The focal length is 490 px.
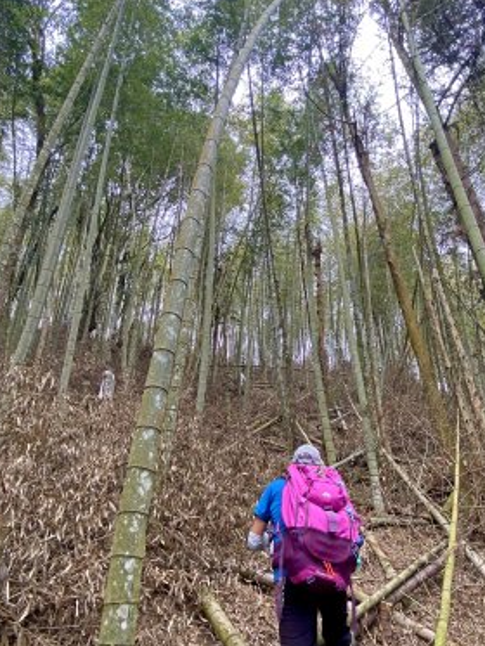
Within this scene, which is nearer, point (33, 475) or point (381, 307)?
point (33, 475)

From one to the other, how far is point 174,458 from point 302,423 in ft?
12.8

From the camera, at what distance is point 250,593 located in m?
3.18

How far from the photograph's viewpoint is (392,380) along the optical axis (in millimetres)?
7770

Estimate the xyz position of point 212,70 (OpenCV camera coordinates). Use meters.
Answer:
(-0.42, -3.77, 7.65)

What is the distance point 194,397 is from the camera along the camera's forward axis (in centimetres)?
679

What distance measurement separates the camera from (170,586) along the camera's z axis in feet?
9.72

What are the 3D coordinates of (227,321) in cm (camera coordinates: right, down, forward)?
(-30, 0, 1128)

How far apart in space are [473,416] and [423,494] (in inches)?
36.9

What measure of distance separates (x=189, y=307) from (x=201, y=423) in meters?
1.24

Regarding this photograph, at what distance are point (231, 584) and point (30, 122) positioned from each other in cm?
845

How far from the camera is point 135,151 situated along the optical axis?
872 centimetres

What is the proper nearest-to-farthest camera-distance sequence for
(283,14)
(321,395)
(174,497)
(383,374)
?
1. (174,497)
2. (321,395)
3. (283,14)
4. (383,374)

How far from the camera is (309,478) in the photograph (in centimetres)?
226

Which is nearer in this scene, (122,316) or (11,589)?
(11,589)

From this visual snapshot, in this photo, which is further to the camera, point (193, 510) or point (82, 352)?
point (82, 352)

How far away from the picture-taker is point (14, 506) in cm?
264

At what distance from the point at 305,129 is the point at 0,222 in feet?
28.9

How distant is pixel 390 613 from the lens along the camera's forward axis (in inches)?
118

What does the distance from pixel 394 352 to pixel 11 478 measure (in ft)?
29.0

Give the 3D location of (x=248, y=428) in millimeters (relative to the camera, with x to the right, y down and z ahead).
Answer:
(82, 1223, 5552)

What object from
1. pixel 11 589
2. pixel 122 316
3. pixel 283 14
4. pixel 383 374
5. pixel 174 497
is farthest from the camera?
pixel 122 316

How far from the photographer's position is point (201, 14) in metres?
7.17
